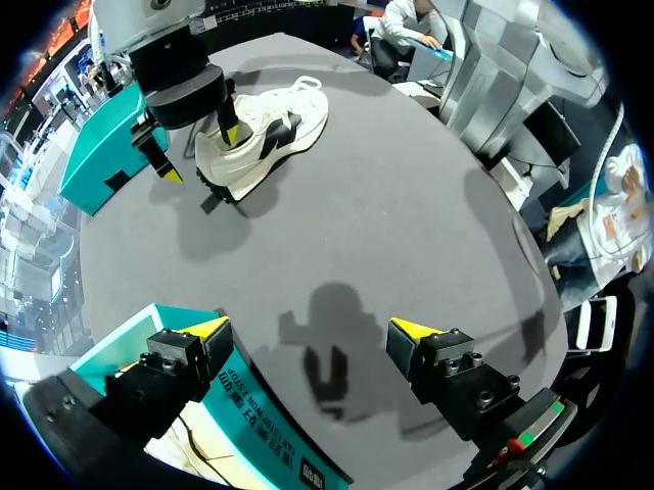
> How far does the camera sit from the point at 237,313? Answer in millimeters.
Looks like 278 millimeters.
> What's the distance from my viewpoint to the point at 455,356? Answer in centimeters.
I'd say 6.4 centimeters.
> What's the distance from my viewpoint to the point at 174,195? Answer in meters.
Its depth is about 0.340 meters.
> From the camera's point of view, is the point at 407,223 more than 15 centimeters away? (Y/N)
Y.
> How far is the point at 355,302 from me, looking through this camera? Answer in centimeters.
Close to 28.7 centimeters.
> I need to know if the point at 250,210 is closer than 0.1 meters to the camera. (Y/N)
N.
